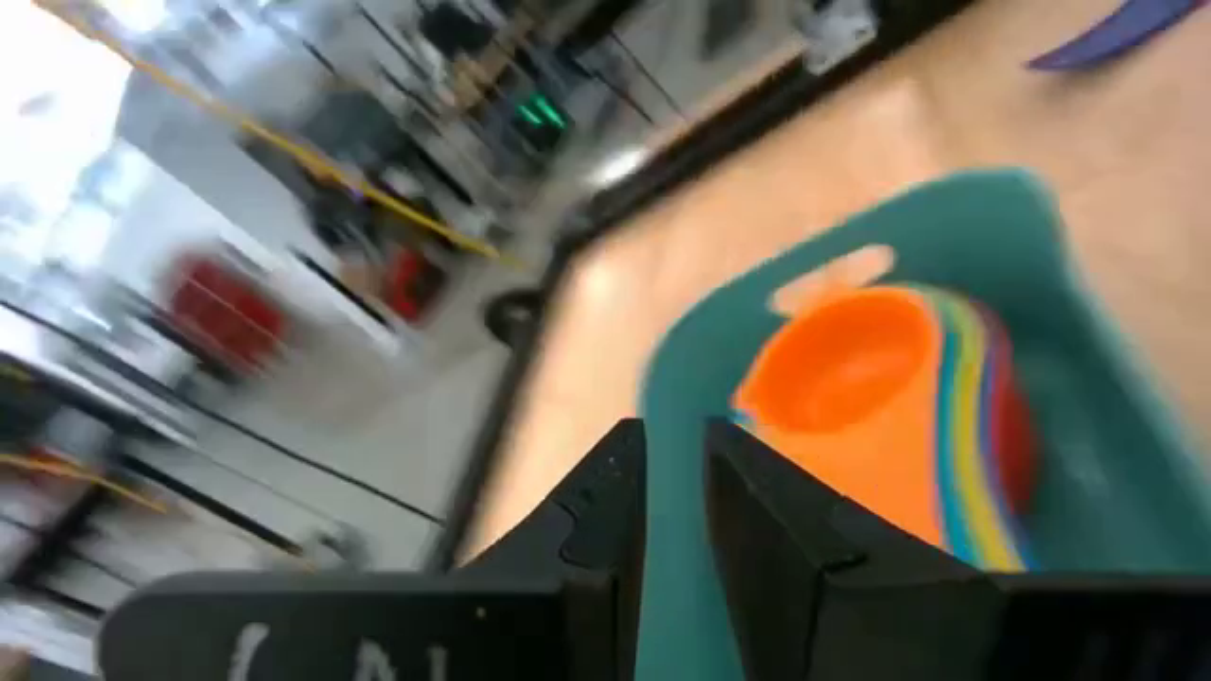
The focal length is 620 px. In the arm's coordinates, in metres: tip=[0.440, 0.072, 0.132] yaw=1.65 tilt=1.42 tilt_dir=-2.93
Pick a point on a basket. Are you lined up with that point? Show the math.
Basket: pixel (1121, 509)
Where the gripper would land if lowered vertically: below the image
Gap right in the image: about 0.068 m
Gap up in the image: about 0.041 m
Image right, in the arm's axes = (cos(yaw), sin(yaw)) = (cos(1.65), sin(1.65)) = (-0.079, 0.997)
Image up, in the arm's axes = (-sin(yaw), cos(yaw)) = (-0.997, -0.079)
Move = gap right * image right + gap up * image up = 0.068 * (-0.079, 0.997) + 0.041 * (-0.997, -0.079) = (-0.046, 0.065) m
Target = tip + move = (0.440, 0.072) + (-0.046, 0.065) = (0.394, 0.137) m
Distance to move = sqrt((-0.046)^2 + 0.065^2) = 0.080 m
Lined up (within 0.02 m)? 0.080 >= 0.02, so no
